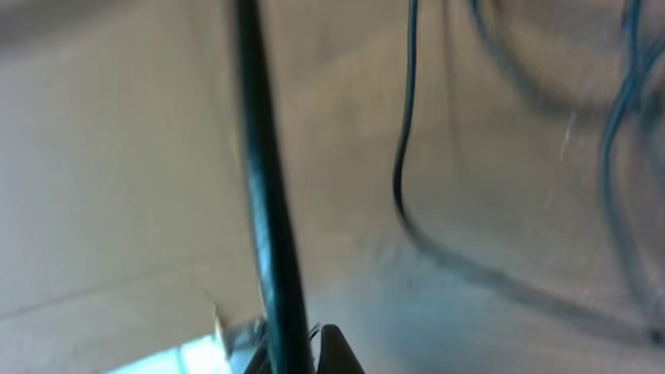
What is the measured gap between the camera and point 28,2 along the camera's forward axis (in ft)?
2.31

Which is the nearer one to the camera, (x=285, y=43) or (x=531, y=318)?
(x=531, y=318)

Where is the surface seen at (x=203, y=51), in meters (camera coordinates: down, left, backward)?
(-0.252, 0.241, -0.801)

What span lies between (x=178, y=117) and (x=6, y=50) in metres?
0.29

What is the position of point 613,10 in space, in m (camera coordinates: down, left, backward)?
(-0.067, -0.106, -0.168)

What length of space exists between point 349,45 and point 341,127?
0.08 meters

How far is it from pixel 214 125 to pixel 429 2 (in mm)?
651

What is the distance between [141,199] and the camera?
2.579 ft

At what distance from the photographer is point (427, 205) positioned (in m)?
0.31

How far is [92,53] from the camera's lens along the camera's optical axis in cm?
74.7

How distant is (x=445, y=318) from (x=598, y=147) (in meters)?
0.18

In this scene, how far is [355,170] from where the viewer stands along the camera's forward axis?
15.37 inches

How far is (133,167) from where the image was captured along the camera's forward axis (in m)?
0.78

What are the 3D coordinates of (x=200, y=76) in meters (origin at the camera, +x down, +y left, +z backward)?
(-0.213, 0.254, -0.827)

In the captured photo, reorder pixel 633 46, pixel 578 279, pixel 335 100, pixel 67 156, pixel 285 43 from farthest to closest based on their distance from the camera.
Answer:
pixel 67 156 → pixel 285 43 → pixel 335 100 → pixel 578 279 → pixel 633 46

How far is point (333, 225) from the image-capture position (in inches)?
18.50

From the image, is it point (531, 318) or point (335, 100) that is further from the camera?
point (335, 100)

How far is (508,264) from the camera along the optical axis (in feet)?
0.84

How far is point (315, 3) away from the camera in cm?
37.3

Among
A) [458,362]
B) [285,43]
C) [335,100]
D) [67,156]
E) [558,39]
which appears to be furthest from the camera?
[67,156]

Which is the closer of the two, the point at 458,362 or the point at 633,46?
the point at 633,46

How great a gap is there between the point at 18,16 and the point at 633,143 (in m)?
0.87

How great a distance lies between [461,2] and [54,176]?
743mm
